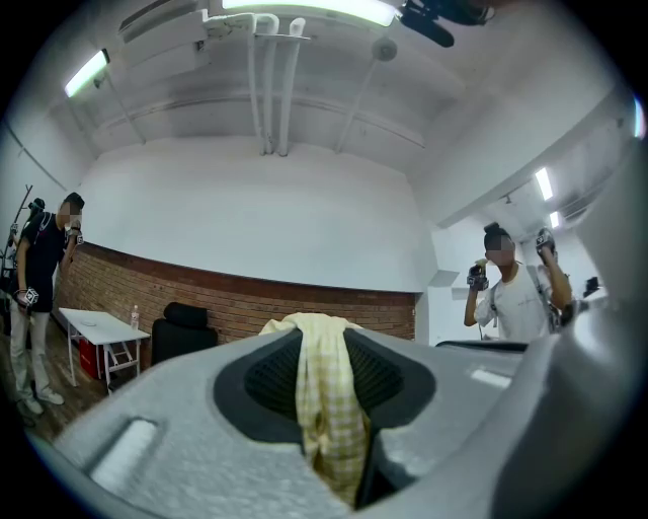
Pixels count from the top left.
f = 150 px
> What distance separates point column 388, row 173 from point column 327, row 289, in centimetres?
approx 174 centimetres
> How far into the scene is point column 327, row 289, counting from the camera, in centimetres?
About 135 centimetres.
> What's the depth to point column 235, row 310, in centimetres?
113 centimetres, roughly.
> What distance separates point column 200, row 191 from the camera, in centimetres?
Depth: 120 centimetres.
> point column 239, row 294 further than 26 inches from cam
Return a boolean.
true
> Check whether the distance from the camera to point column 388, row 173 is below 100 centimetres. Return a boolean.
false
